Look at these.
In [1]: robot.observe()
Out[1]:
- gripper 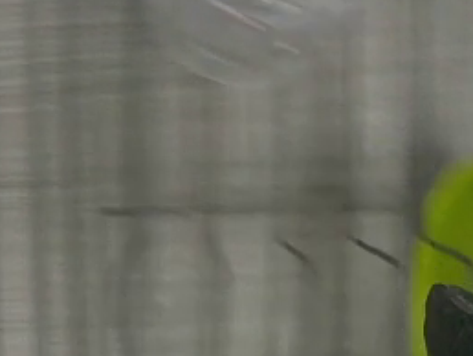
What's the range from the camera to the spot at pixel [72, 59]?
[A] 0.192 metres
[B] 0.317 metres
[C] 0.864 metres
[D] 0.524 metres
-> [B] 0.317 metres
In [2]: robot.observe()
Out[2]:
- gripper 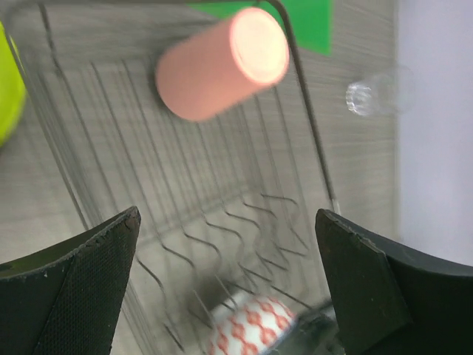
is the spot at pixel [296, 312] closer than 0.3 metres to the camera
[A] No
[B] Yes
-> [A] No
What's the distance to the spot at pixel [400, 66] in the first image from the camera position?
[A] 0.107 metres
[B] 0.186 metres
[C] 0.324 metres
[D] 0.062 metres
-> [C] 0.324 metres
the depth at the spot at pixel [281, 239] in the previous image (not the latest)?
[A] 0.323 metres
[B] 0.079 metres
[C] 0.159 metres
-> [A] 0.323 metres
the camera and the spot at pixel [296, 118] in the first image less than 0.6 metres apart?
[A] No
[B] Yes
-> [B] Yes
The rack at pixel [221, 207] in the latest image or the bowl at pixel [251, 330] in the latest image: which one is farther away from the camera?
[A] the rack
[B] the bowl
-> [A] the rack
